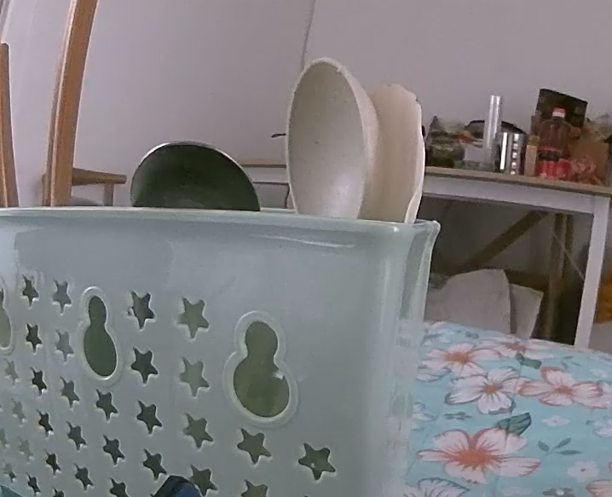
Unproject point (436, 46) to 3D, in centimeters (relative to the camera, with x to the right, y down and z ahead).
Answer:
(60.0, -102.6, 242.4)

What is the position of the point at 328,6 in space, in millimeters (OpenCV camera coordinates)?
(67, -1386, 2771)

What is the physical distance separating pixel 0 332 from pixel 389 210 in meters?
0.15

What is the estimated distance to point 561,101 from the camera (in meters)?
1.80

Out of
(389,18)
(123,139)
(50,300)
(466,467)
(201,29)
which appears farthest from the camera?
(389,18)

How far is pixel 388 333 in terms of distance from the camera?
0.391 feet

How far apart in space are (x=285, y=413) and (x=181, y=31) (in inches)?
91.09

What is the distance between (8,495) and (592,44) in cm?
254.4

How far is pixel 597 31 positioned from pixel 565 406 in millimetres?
2310

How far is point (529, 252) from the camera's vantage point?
2.00m

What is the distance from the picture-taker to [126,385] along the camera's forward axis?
0.493 ft

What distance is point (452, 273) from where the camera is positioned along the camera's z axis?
2085 millimetres

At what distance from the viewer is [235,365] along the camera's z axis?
132mm

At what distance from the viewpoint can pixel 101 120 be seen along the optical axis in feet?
6.20

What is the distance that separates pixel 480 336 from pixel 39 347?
425 mm

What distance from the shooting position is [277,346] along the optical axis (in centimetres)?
12.7

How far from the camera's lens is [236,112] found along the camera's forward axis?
2499 mm

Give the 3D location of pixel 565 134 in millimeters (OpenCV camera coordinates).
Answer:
(776, -380, 1452)

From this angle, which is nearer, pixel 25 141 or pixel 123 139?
pixel 25 141

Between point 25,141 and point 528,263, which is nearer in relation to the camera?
point 25,141

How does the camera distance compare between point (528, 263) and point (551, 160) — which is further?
point (528, 263)

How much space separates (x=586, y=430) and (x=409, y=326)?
251mm

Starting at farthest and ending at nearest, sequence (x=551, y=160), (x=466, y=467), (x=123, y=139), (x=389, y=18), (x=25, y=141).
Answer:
(x=389, y=18)
(x=123, y=139)
(x=25, y=141)
(x=551, y=160)
(x=466, y=467)
